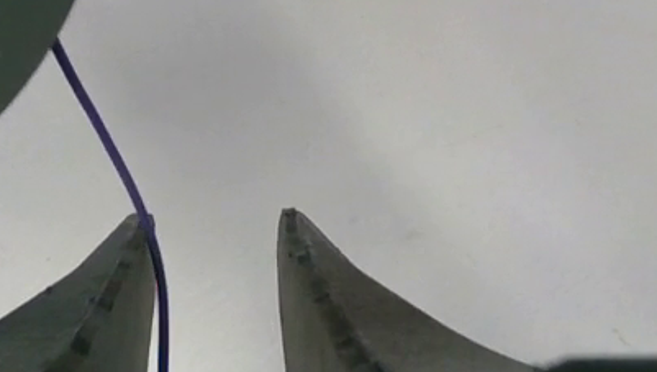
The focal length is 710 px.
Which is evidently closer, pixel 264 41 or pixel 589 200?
pixel 589 200

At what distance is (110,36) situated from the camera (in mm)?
351

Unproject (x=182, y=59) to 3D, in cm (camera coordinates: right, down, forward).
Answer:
(-7.3, -6.2, 34.2)

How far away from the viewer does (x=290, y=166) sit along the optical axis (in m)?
0.318

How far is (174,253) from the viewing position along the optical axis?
312mm

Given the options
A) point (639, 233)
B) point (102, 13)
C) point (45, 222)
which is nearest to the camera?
point (639, 233)

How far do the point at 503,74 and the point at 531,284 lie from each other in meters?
0.091

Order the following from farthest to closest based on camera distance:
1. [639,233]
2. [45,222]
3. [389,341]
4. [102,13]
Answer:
[102,13]
[45,222]
[639,233]
[389,341]

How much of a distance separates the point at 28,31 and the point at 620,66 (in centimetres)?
27.9

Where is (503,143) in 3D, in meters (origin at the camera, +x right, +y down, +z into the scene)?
(0.072, -0.018, 0.310)

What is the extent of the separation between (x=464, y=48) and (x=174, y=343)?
182 millimetres

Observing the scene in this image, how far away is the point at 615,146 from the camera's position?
30.5 cm

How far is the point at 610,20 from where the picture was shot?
322mm

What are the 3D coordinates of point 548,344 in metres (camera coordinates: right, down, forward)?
(0.081, 0.059, 0.284)

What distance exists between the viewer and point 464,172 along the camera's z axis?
0.308 m

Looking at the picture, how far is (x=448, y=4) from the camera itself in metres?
0.334

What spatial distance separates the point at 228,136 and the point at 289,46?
5.3 centimetres

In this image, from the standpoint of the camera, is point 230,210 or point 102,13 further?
point 102,13

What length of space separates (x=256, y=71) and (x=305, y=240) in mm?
224

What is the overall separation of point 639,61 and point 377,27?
0.111 meters

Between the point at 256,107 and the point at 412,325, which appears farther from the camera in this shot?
the point at 256,107

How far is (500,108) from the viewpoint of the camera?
1.035 ft

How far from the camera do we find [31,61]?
0.095 m
